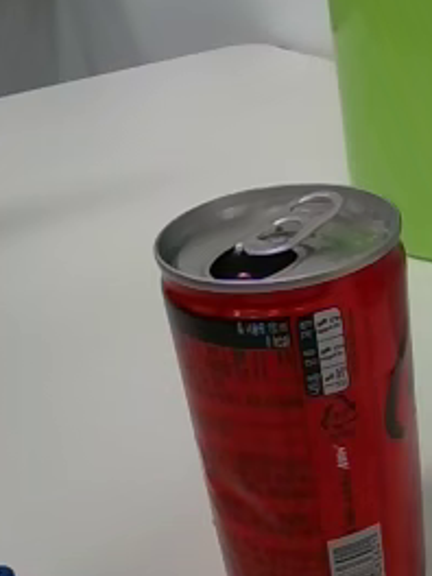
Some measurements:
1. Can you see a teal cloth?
No.
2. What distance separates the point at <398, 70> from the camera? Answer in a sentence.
The camera is 14.2 inches from the point at <398, 70>.
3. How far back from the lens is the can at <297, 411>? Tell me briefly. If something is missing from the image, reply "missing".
Looks like 6.7 inches.
